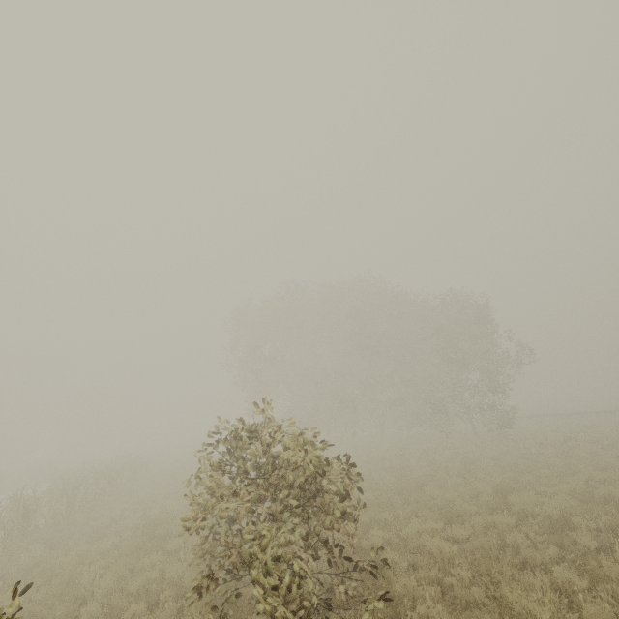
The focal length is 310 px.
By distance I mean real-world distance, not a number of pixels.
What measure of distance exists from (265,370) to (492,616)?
27.8 m

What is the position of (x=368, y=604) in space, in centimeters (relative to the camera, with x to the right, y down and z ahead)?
(101, 499, 524)

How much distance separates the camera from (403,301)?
1125 inches

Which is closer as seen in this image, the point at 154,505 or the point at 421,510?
the point at 421,510

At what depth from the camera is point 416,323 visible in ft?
94.5

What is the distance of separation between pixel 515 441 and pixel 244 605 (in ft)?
62.2

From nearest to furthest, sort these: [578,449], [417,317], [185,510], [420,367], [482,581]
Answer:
1. [482,581]
2. [185,510]
3. [578,449]
4. [417,317]
5. [420,367]

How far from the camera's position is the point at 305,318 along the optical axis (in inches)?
1314

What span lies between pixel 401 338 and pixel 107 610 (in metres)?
26.0

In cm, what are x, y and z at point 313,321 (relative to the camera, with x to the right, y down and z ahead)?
(47, 130, 3319)

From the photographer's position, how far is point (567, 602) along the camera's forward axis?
5.05 meters

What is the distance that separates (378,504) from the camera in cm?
1038

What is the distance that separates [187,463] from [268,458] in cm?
2547

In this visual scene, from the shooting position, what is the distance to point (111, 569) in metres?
7.57

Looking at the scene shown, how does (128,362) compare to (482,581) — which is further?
(128,362)

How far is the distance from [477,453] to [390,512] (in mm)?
10185

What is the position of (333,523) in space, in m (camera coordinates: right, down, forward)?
(0.39, 3.54, 5.12)

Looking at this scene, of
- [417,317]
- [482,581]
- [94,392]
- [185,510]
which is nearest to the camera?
[482,581]

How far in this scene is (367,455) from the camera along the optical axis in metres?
20.3

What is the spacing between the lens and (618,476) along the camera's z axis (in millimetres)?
11406

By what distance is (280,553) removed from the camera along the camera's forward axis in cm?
437

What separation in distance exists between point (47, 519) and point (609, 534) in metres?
18.3
